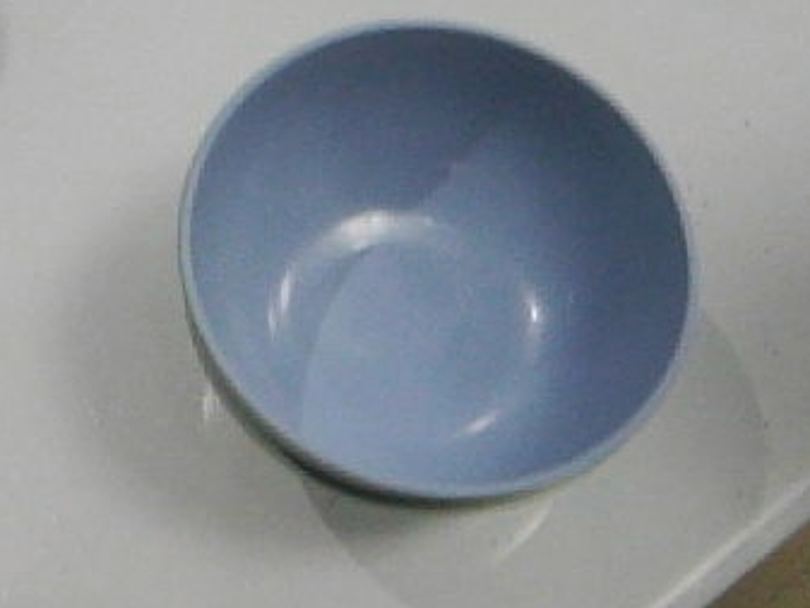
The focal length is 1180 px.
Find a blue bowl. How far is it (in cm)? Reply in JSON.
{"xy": [438, 270], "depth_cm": 35.7}
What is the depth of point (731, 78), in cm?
39.8
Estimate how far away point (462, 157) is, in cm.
34.7
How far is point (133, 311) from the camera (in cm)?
36.8
